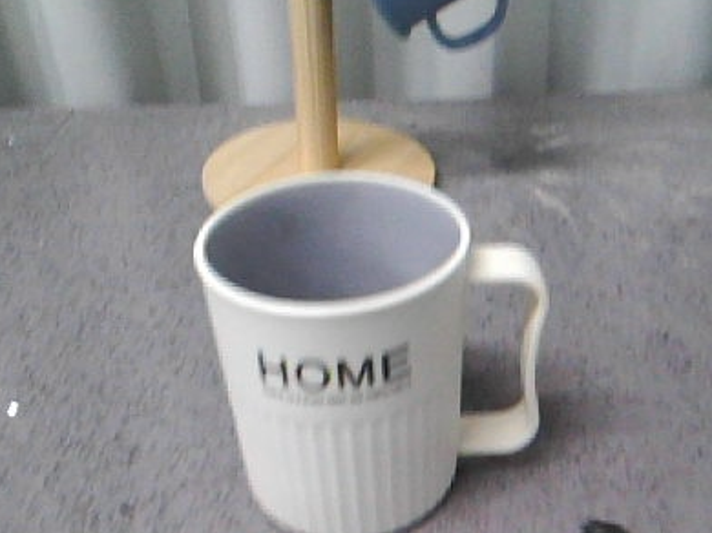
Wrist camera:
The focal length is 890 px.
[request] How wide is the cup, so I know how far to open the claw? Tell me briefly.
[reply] About 10.1 cm, judging by the image.
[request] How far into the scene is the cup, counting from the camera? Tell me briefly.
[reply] Close to 24.6 cm.
